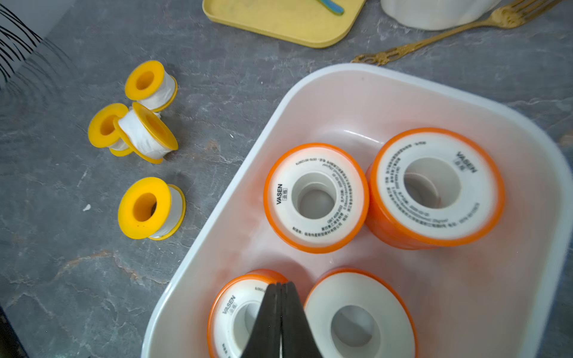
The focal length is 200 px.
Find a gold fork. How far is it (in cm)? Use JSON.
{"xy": [516, 14], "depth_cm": 19.2}
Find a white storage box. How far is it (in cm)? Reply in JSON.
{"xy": [476, 291], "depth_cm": 13.5}
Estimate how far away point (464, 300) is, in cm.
13.9
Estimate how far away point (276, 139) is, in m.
0.150
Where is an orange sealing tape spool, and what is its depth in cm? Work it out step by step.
Pixel: (434, 178)
Edge pixels: (435, 128), (435, 247)
Span in pixels = 247 − 128 = 119 px
True span ≈ 7.0 cm
Depth = focal length × true span ÷ span in pixels = 200 × 7.0 ÷ 119 = 11.8 cm
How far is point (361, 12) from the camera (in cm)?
23.7
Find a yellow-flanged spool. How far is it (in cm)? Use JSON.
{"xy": [152, 205], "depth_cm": 21.6}
